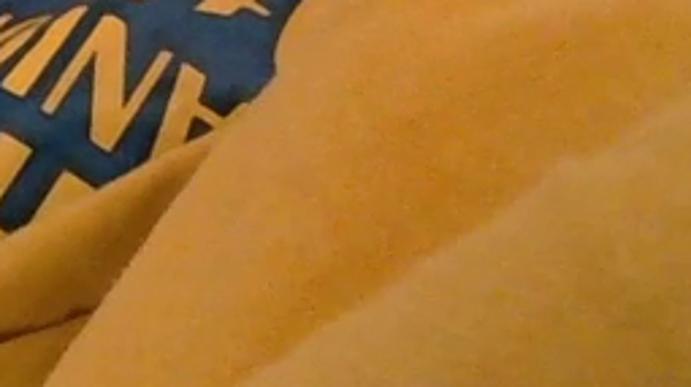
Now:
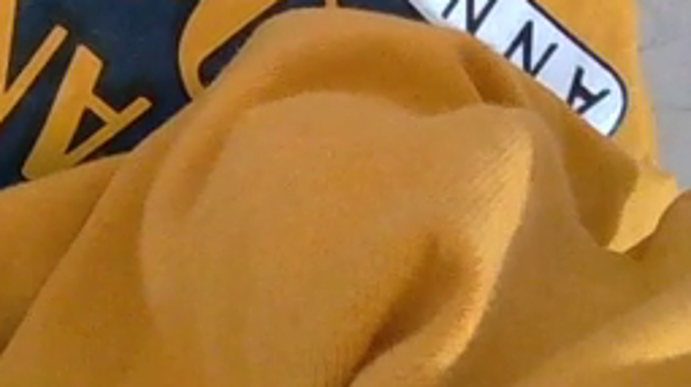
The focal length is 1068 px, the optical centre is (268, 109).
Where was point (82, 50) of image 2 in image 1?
[186, 67]
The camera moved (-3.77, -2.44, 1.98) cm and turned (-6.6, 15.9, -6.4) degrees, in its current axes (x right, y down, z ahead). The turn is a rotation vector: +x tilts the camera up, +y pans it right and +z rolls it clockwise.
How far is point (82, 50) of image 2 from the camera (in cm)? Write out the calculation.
Same point in image 1: (186, 67)
Lens distortion: small
Corrected for the turn = (186, 67) rotated by (6.6, -15.9, 6.4) degrees = (-117, -92)
Parallax in x = -117 - 82 = -199 px
Pixels from centre = -117 - 268 = -385 px
Depth = (focal length * move right - pixels from centre * move ahead) / parallax = (1068 * (-3.77) - (-385) * 1.98) / (-199) = (-4026.36 - (-762.3)) / (-199) = -3264.06 / (-199) = 16.4 cm
